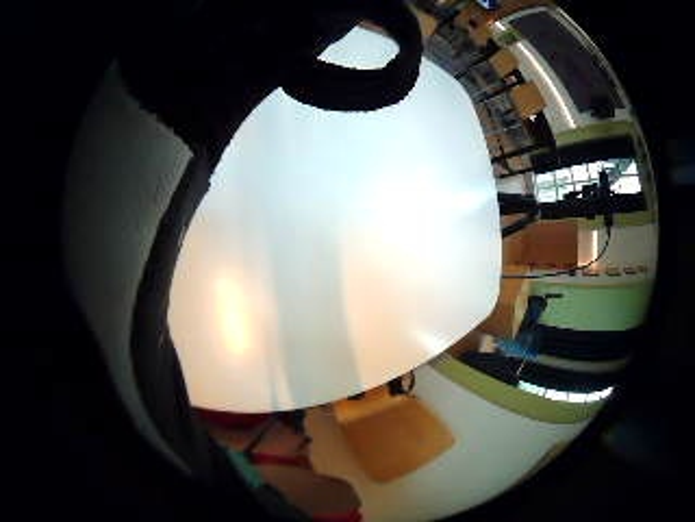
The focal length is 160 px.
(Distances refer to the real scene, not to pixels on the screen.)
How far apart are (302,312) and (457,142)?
0.434 metres

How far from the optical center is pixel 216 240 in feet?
0.479

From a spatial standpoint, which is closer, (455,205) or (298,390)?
(298,390)

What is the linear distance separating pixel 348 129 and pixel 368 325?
27.2 centimetres

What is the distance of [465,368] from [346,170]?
159.9 centimetres

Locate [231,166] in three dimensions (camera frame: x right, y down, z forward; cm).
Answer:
(-13.9, -9.7, 14.6)

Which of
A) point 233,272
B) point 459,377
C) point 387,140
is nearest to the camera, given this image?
point 233,272

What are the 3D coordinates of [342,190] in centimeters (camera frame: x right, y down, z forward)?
(-1.3, -7.5, 19.5)

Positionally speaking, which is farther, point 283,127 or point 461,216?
point 461,216

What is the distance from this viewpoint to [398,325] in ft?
0.769

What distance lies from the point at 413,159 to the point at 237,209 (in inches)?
10.14

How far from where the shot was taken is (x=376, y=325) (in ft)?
0.724

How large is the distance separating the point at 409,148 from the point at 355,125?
9.5 centimetres

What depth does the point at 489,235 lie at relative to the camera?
1.077 ft

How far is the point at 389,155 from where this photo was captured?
0.216m

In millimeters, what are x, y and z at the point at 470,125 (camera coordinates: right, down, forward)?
(318, -342, 305)

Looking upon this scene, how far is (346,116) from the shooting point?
189 mm

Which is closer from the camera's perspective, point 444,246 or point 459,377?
point 444,246

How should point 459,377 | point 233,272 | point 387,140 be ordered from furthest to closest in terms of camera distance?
point 459,377 > point 387,140 > point 233,272

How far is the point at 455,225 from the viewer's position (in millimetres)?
271

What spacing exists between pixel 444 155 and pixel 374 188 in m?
0.181

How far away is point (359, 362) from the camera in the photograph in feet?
0.700

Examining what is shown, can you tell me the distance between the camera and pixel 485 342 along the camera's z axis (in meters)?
1.554
